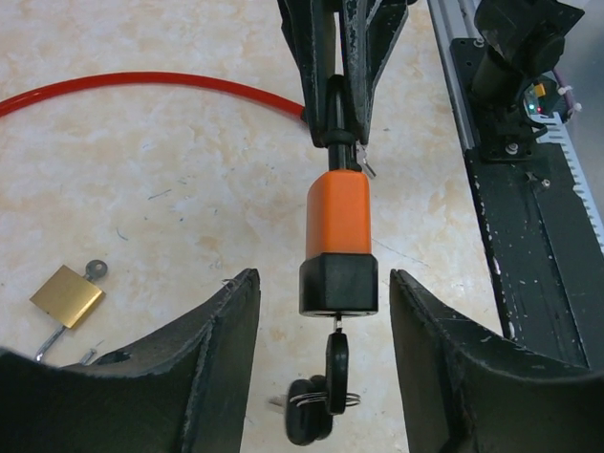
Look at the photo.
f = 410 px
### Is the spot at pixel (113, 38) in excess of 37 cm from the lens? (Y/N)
Y

